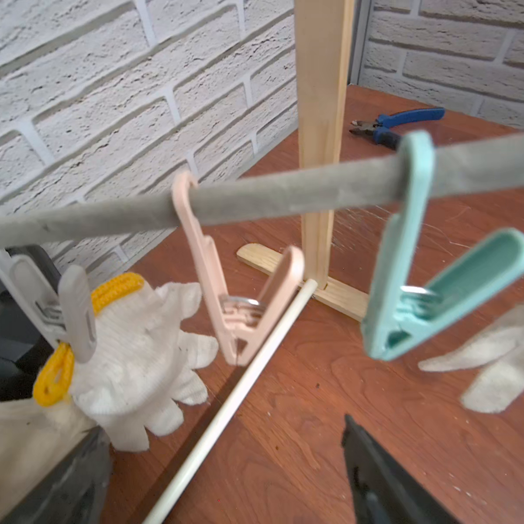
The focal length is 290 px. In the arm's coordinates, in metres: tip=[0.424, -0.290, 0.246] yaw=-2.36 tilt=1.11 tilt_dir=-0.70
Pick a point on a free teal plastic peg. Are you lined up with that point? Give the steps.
Free teal plastic peg: pixel (408, 313)
Going straight down, the gripper lands at: (273, 480)
Gap right in the picture ≈ 0.061 m
Gap up in the picture ≈ 0.031 m
Picture right, in the arm's axes = (cos(yaw), sin(yaw)) = (cos(-2.36), sin(-2.36)) = (-0.710, -0.704)
Picture up, in the arm's axes = (-sin(yaw), cos(yaw)) = (0.704, -0.710)
Move = gap right × picture right + gap up × picture up = 0.061 × (-0.710, -0.704) + 0.031 × (0.704, -0.710) = (-0.021, -0.065) m
Target = tip + move = (0.424, -0.290) + (-0.021, -0.065) = (0.403, -0.355) m
Length of the move = √((-0.021)² + (-0.065)²) = 0.068 m
Lined up (within 0.02 m)? 0.068 ≥ 0.02, so no
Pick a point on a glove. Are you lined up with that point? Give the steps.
Glove: pixel (126, 388)
Going straight down, the gripper lands at: (273, 480)
Gap right in the picture ≈ -0.079 m
Gap up in the picture ≈ 0.039 m
Picture right, in the arm's axes = (cos(yaw), sin(yaw)) = (cos(-2.36), sin(-2.36)) = (-0.710, -0.704)
Picture up, in the arm's axes = (-sin(yaw), cos(yaw)) = (0.704, -0.710)
Move = gap right × picture right + gap up × picture up = -0.079 × (-0.710, -0.704) + 0.039 × (0.704, -0.710) = (0.084, 0.028) m
Target = tip + move = (0.424, -0.290) + (0.084, 0.028) = (0.508, -0.262) m
Length of the move = √(0.084² + 0.028²) = 0.089 m
Lined up (within 0.02 m)? 0.089 ≥ 0.02, so no
